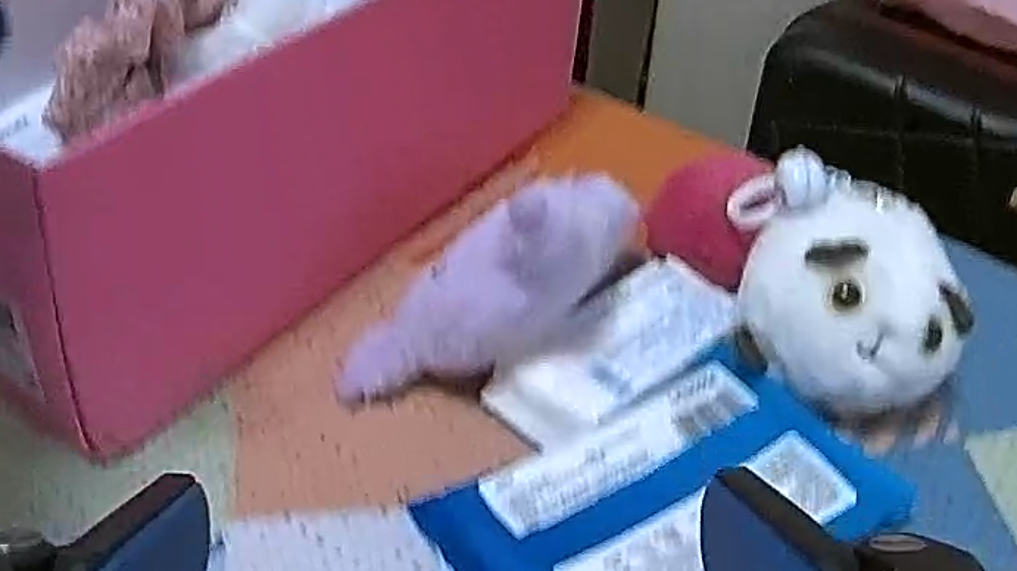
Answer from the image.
<question>If someone blew on the white round plush animal from the side facing away from the middle of the photo, which way would it drift in the image, left or right?</question>
<answer>Left.</answer>
<question>With image x growing to the right, if the target is the flat blue plastic wipes pack and the gripper is at the white round plush animal, is the error (target x minus gripper x) negative or positive?</question>
<answer>Negative.</answer>
<question>If paper is unrolled rightward across the image from beyond both, which of the flat blue plastic wipes pack or the purple plush toy vanishes under it first?</question>
<answer>The purple plush toy.</answer>
<question>In image coordinates where y increases downward, which object has the bigger y value: the flat blue plastic wipes pack or the white round plush animal?</question>
<answer>The flat blue plastic wipes pack.</answer>
<question>If the robot shifts sideways to the camera's right, does it go away from or toward the open pink cardboard box located at (233, 227)?</question>
<answer>Away from.</answer>
<question>If a horizontal line sweeps down the photo from its top edge, which would it touch first, the flat blue plastic wipes pack or the white round plush animal?</question>
<answer>The white round plush animal.</answer>
